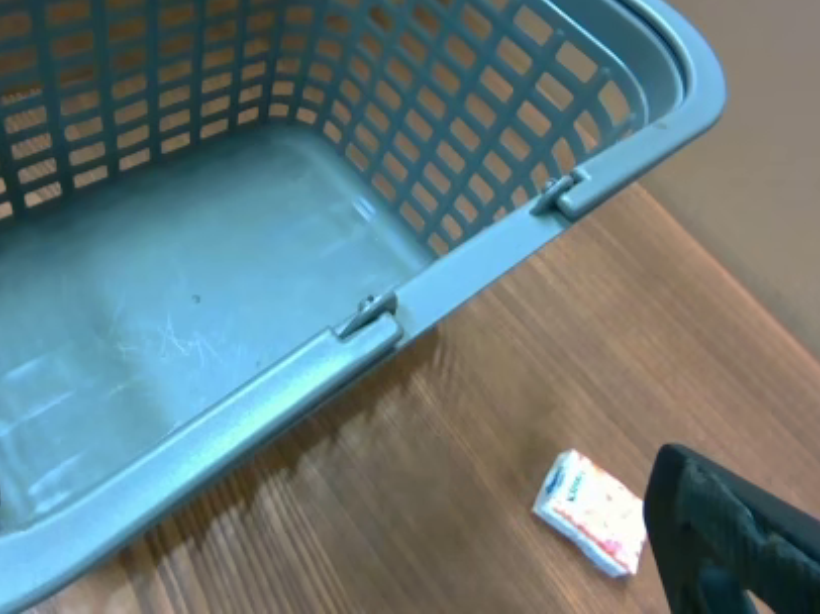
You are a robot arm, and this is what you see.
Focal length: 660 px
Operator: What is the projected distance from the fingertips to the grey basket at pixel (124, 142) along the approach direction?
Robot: 39.4 cm from the fingertips.
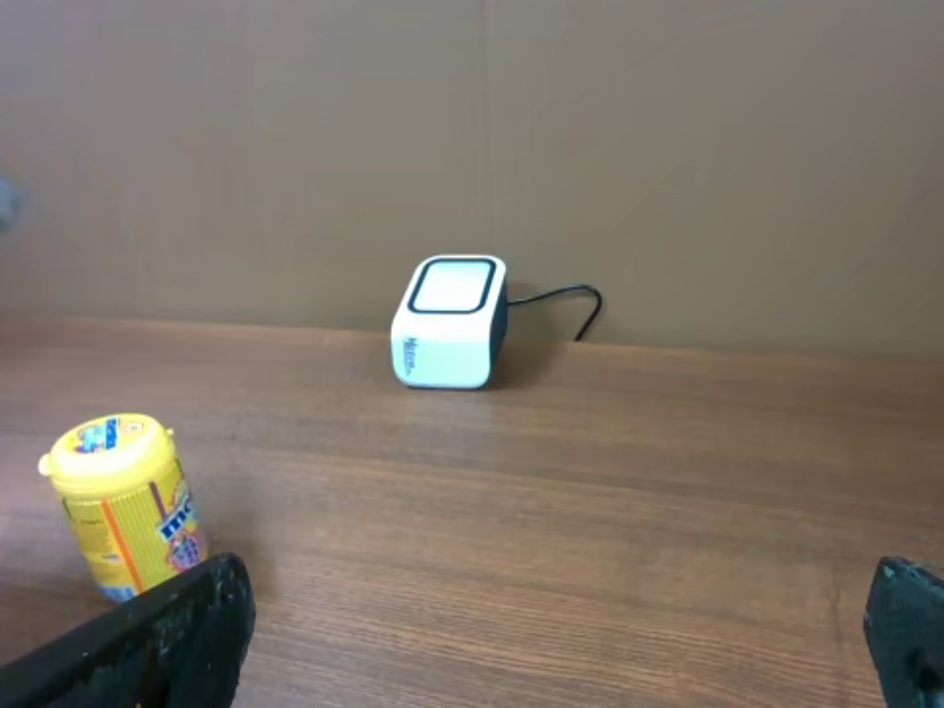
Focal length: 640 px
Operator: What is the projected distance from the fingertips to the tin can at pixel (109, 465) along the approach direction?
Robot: 19.0 cm from the fingertips.
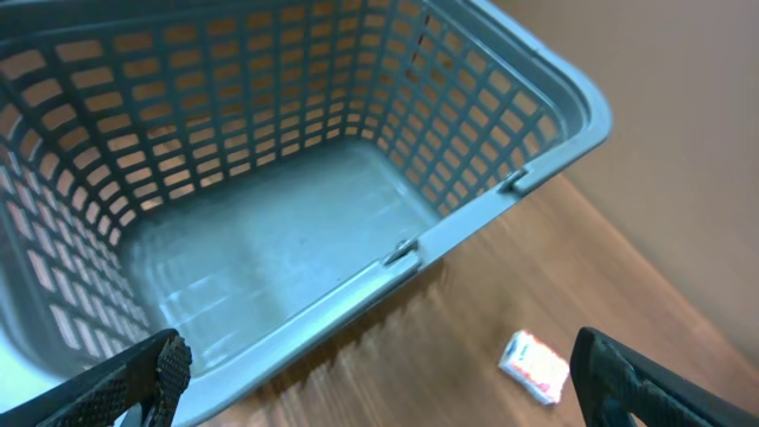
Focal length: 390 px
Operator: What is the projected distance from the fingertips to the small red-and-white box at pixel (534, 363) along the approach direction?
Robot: 25.5 cm from the fingertips.
